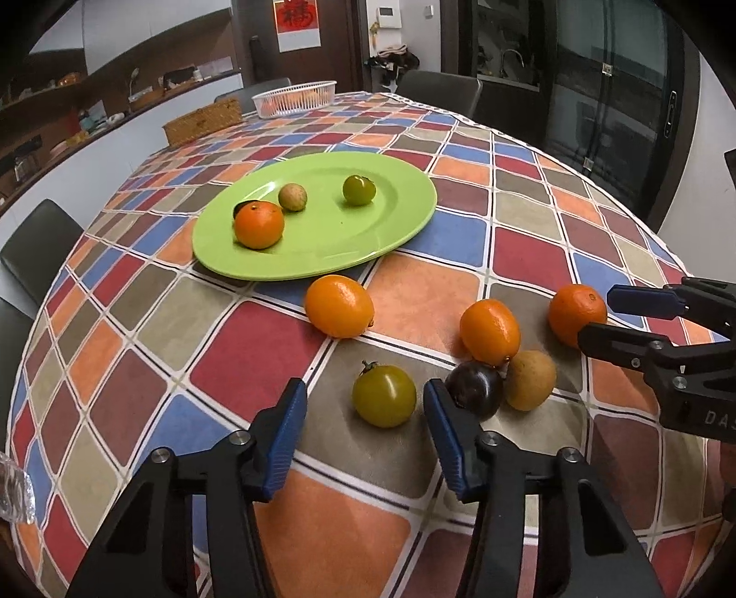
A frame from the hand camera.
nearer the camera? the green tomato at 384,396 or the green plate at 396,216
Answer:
The green tomato is closest.
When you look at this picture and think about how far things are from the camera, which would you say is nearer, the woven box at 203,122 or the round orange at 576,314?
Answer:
That's the round orange.
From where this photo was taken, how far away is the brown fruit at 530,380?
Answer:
The camera is 0.109 m from the brown fruit at 530,380.
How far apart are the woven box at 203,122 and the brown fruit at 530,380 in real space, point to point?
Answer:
0.981 m or so.
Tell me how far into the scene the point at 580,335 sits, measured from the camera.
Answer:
The camera is 0.116 m from the point at 580,335.
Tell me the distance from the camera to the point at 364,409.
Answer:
Estimated at 0.114 m.
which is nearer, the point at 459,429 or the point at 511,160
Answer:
The point at 459,429, by the look of it.
